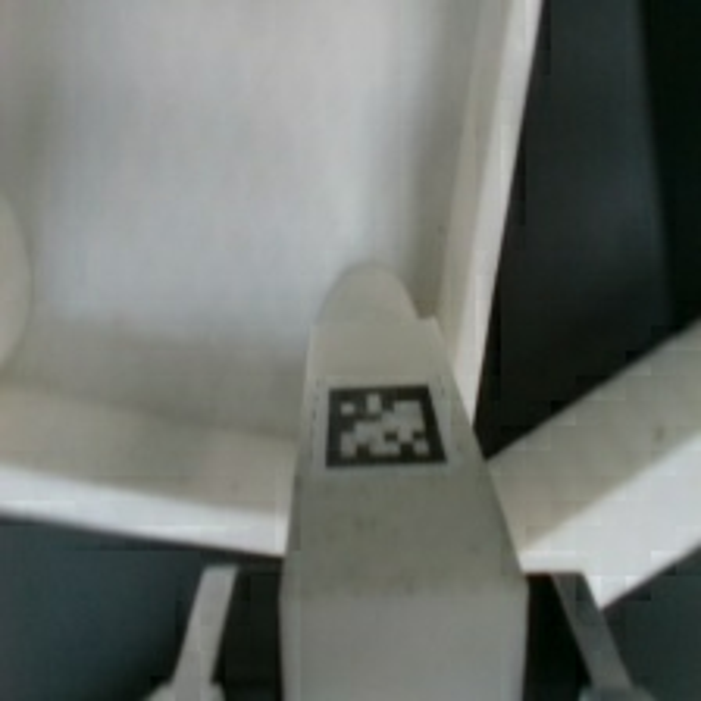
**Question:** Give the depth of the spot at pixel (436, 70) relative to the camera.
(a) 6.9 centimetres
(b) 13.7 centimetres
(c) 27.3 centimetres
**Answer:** (b)

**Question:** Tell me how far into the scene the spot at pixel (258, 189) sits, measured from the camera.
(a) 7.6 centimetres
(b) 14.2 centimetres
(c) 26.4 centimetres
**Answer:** (b)

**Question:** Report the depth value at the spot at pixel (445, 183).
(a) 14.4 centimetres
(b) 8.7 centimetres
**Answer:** (a)

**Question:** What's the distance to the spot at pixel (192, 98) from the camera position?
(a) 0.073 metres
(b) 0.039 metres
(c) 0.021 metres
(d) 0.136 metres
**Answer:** (d)

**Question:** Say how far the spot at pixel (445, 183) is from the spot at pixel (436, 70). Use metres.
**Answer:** 0.018 metres

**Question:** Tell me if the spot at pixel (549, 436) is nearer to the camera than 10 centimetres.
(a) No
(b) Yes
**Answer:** (a)

